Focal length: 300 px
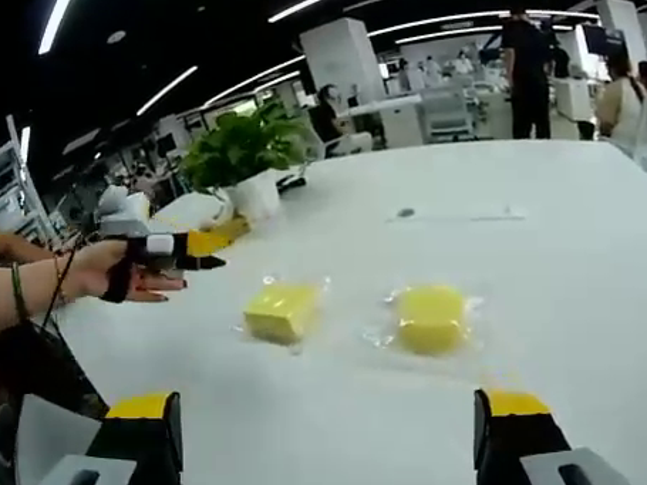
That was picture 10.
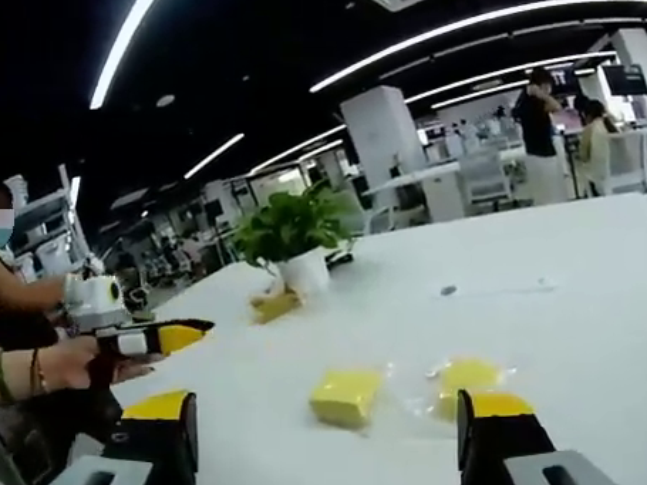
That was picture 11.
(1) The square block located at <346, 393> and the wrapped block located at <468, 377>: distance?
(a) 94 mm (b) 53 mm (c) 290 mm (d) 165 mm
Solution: (d)
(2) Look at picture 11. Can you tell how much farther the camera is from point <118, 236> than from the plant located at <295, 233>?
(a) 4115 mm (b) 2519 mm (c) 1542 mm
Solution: (a)
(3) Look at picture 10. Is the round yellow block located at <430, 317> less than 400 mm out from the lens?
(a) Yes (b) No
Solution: (a)
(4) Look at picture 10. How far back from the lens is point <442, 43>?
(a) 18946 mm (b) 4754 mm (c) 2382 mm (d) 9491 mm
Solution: (b)
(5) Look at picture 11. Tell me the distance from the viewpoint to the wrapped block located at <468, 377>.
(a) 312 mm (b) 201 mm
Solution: (a)
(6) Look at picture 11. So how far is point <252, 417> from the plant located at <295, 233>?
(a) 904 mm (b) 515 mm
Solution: (b)
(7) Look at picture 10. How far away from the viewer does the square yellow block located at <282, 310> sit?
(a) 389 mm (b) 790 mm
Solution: (a)
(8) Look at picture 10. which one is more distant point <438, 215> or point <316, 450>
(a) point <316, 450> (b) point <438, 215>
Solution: (b)
